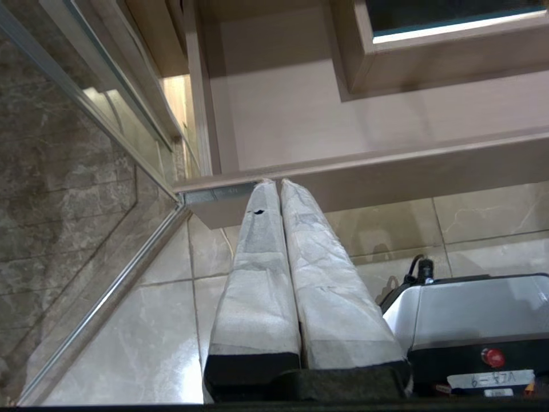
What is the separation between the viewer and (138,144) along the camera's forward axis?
23.06 inches

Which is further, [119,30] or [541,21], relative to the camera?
[541,21]

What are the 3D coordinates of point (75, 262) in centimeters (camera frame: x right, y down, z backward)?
(-44.0, 12.7, -77.6)

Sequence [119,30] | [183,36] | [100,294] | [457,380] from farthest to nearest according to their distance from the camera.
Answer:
[100,294] > [183,36] > [457,380] > [119,30]

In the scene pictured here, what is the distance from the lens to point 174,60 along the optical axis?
679mm

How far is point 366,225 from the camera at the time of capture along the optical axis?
0.88m

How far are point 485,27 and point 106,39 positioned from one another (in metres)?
0.55

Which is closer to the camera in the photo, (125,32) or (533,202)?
(125,32)

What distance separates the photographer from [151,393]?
0.73 m

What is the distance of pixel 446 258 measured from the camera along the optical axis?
86.3 cm

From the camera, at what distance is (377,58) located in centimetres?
59.4

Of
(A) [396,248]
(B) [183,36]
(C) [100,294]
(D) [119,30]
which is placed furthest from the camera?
(A) [396,248]

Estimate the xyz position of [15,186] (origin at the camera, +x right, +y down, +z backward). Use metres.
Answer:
(-0.610, -0.044, -0.816)

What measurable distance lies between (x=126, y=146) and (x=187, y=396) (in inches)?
20.48

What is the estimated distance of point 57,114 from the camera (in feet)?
2.86

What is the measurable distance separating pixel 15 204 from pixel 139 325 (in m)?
0.41

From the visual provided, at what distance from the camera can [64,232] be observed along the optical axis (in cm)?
79.3

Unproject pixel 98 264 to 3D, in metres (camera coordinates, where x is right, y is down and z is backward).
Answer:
(-0.390, 0.131, -0.780)

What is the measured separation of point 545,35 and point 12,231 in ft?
3.54

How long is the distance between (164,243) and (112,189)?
179 mm

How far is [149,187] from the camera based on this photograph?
0.84m

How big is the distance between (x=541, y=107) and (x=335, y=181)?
0.46 m

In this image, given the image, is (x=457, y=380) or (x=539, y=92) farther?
(x=539, y=92)
